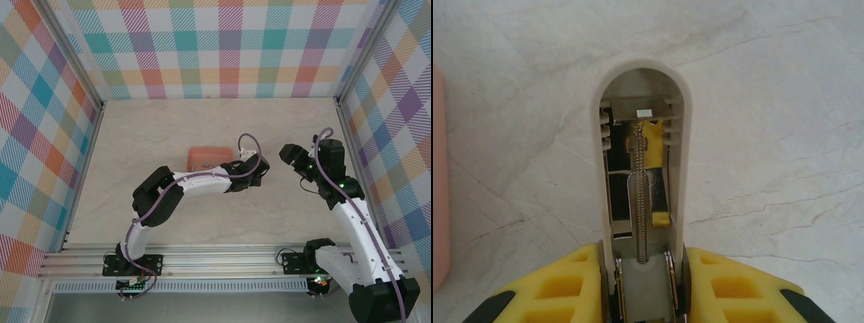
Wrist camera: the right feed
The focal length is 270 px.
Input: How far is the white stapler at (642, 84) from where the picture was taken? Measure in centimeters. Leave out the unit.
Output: 6.2
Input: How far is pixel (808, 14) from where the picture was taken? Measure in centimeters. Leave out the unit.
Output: 20.3
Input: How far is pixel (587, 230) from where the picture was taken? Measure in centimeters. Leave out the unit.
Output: 13.7
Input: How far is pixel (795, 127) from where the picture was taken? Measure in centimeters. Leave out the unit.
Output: 17.8
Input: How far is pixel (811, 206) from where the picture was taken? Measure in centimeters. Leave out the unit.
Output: 16.8
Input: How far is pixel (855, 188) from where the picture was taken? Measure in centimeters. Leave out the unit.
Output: 17.8
